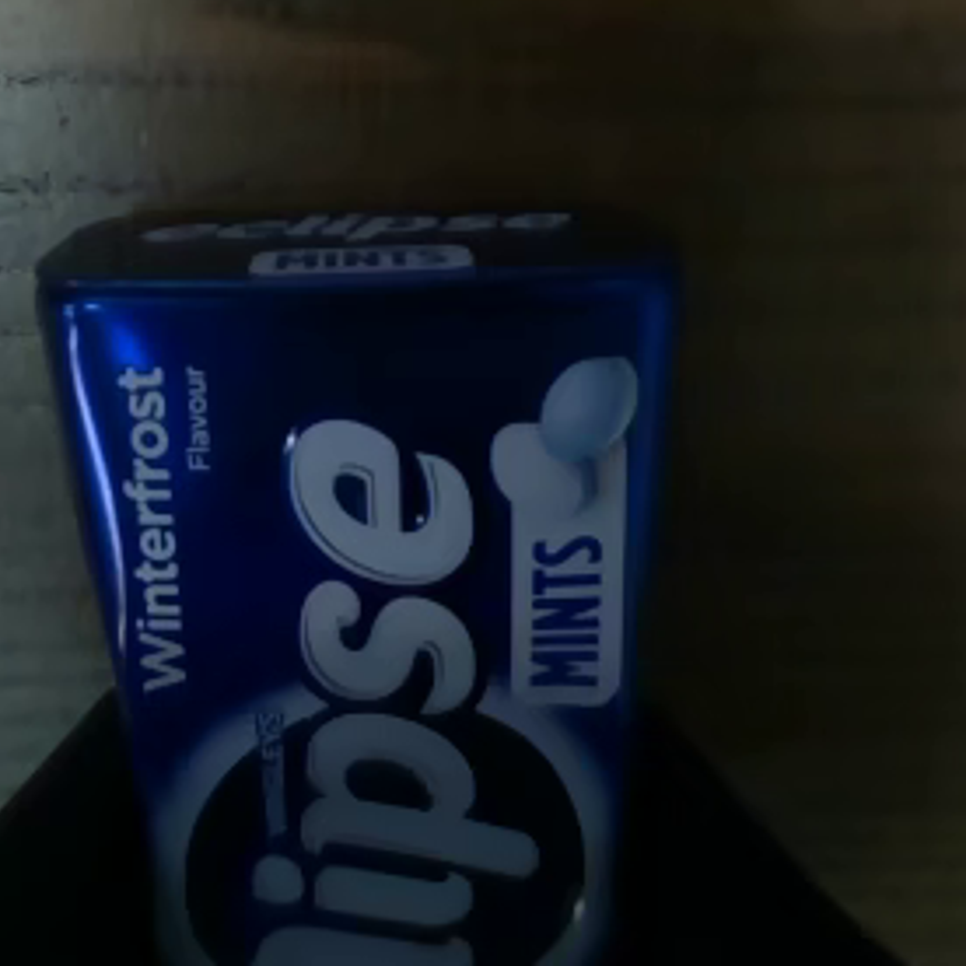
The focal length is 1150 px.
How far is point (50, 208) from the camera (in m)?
0.086
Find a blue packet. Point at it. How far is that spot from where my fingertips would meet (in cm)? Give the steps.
Where the fingertips would meet: pixel (410, 699), depth ≈ 9.9 cm
Blue packet: pixel (362, 386), depth ≈ 6.6 cm
Forward = object depth - fingertip depth = 6.6 - 9.9 = -3.3 cm
Right of the fingertips ≈ -0.3 cm
Down from the fingertips ≈ -2.8 cm
Total distance = √(forward² + right² + down²) = √((-3.3)² + (-0.3)² + (-2.8)²) = 4.3 cm
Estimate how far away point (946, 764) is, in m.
0.103
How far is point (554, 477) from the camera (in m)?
0.068
